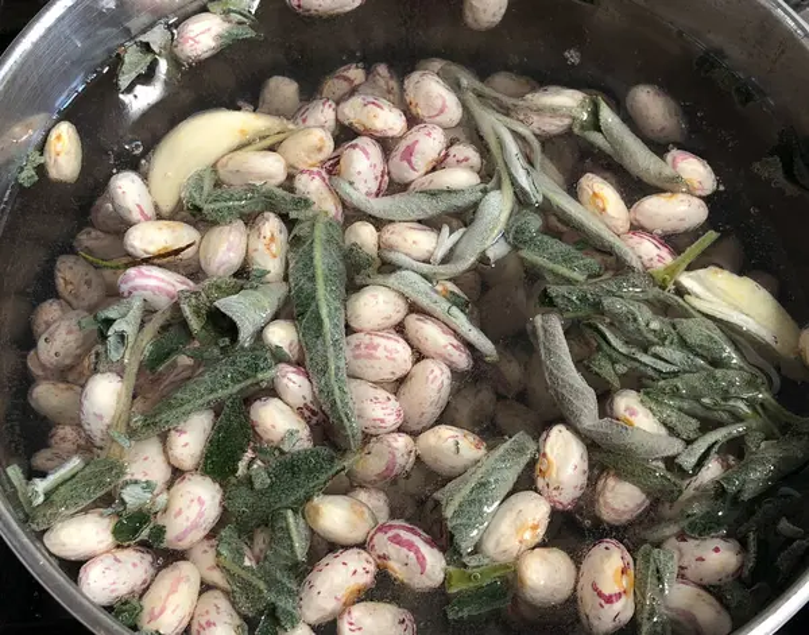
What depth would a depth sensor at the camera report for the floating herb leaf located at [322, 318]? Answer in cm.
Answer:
27.5
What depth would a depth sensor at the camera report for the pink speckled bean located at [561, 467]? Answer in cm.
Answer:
26.8
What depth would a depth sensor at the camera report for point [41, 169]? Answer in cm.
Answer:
30.7
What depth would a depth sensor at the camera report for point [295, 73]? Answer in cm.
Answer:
32.6
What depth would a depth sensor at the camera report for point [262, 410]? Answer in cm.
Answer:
27.0
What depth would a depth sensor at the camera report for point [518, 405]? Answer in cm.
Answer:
28.3
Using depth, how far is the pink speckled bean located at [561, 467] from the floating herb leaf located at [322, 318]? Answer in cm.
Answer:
5.6
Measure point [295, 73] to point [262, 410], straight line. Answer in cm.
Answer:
9.4
